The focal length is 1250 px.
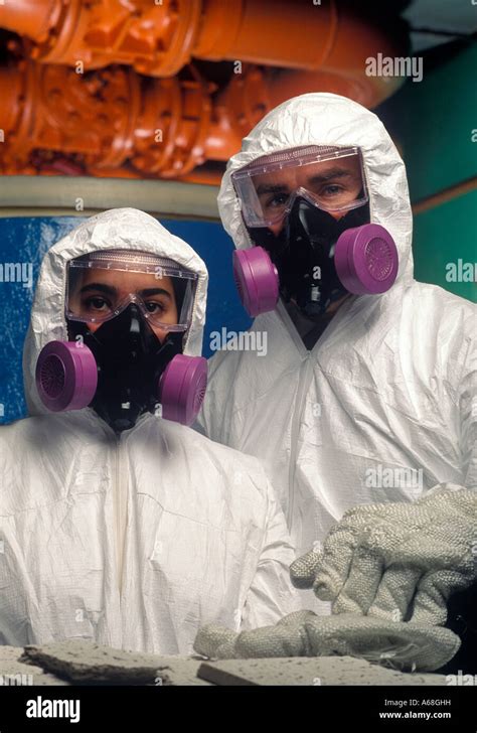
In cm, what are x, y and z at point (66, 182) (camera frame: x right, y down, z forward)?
(-53, -57, 389)

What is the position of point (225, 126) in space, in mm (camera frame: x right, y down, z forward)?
(-40, -766, 3979)

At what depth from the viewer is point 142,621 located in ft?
8.36

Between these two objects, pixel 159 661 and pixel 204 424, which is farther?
pixel 204 424

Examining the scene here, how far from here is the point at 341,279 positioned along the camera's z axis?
2.89 metres

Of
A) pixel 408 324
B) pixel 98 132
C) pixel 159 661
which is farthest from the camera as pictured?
pixel 98 132

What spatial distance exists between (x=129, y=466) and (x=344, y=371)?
24.7 inches

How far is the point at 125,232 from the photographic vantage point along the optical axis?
274 centimetres

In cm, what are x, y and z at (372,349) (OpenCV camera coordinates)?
(32, -4, 301)

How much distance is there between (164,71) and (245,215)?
0.88 metres

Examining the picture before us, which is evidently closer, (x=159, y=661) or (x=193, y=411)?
(x=159, y=661)

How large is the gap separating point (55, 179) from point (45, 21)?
523 mm

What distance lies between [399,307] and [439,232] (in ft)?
2.41

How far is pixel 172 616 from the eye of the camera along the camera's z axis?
2564 mm

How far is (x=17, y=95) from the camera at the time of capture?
384cm

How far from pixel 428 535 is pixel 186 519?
73 centimetres

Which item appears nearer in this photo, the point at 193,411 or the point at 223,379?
the point at 193,411

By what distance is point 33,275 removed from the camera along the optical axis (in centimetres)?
381

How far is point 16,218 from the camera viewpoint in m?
3.82

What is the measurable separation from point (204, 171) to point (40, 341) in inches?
55.7

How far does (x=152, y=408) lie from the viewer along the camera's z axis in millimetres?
2738

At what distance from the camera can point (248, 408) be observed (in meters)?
3.13

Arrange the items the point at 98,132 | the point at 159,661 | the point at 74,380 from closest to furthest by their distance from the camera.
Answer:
the point at 159,661 < the point at 74,380 < the point at 98,132
